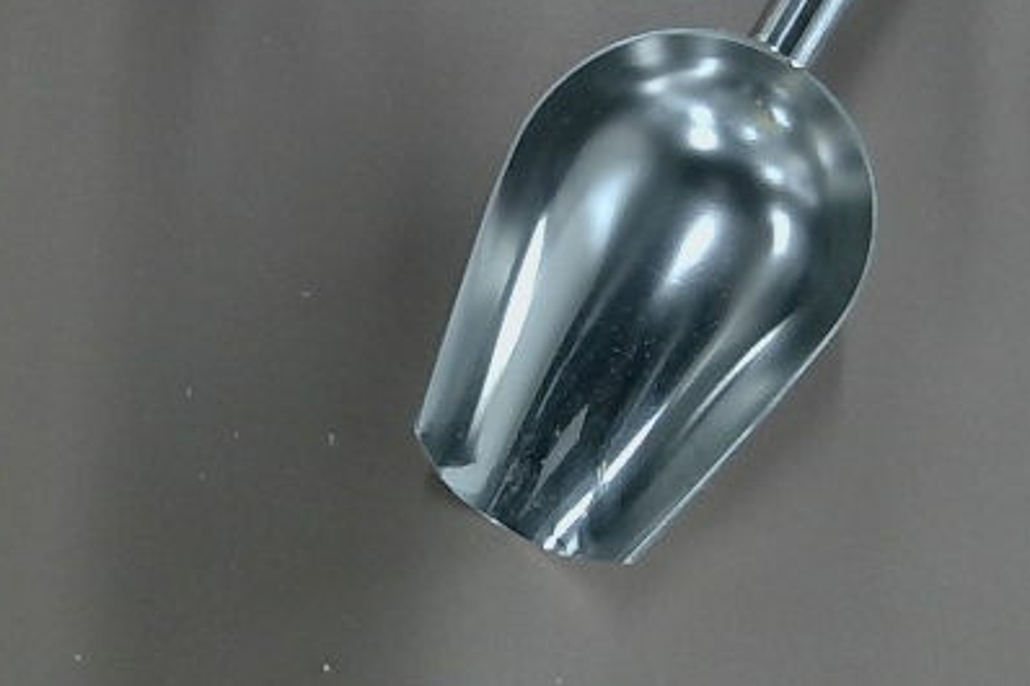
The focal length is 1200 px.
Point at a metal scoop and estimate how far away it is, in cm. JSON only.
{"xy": [671, 252], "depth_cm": 32.3}
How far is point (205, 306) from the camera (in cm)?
34.6
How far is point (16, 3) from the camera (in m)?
0.358
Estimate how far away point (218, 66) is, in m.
0.354
